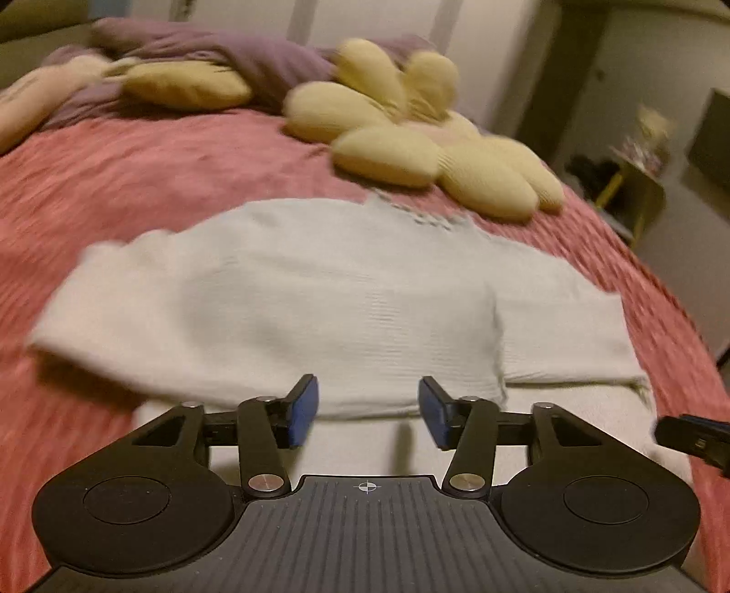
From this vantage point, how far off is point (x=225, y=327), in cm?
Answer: 19.0cm, roughly.
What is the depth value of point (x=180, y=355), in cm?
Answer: The camera is 16.3cm from point (x=180, y=355).
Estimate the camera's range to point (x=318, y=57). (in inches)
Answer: Close to 22.6in.
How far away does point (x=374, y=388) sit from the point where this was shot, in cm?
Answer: Approximately 18.5cm.
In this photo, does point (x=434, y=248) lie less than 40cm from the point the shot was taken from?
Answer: yes
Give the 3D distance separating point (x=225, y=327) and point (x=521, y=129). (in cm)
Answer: approx 408.6cm
